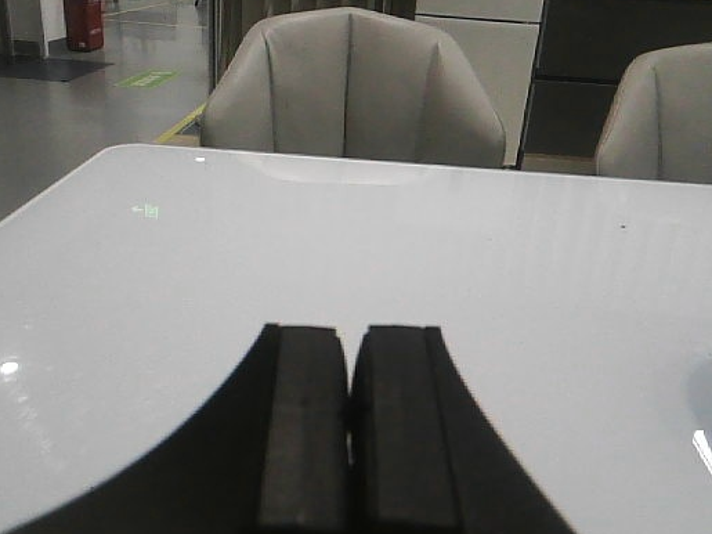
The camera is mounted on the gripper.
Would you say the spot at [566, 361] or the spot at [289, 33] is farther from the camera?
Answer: the spot at [289, 33]
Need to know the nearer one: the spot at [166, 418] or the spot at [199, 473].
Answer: the spot at [199, 473]
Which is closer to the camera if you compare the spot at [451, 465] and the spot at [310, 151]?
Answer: the spot at [451, 465]
